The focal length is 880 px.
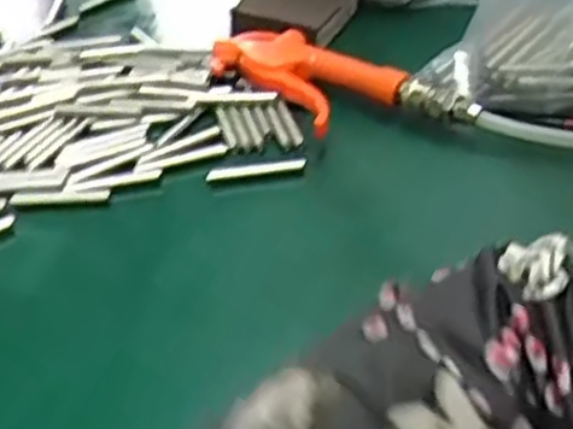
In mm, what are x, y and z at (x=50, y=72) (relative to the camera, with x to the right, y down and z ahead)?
(-169, -101, 625)

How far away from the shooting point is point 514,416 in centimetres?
24.0

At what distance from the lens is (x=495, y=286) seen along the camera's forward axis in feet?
0.83

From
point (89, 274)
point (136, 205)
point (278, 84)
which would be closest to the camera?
point (89, 274)

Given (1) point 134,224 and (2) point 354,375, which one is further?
(1) point 134,224

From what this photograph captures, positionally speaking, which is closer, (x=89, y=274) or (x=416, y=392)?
(x=416, y=392)

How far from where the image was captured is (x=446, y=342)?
9.70 inches

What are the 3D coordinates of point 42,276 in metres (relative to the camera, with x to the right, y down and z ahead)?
(-0.130, 0.033, 0.471)

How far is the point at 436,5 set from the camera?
70.5 centimetres

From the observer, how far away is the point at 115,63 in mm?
623

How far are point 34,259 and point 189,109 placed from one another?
157 mm

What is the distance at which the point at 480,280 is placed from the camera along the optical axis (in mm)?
262

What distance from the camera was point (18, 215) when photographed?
0.51 metres

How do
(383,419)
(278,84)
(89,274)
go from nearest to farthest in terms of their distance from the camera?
(383,419) < (89,274) < (278,84)

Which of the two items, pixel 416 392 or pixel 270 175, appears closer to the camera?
pixel 416 392

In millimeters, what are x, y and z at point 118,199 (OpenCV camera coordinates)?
(-99, -9, 521)

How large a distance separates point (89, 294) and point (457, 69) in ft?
0.94

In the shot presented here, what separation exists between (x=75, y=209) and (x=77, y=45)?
20.0 cm

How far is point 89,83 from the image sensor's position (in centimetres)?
60.5

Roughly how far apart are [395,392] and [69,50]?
49.7 cm

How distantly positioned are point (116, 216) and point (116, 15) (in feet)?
1.01

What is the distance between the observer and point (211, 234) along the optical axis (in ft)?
1.64

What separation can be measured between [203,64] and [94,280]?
0.21 m
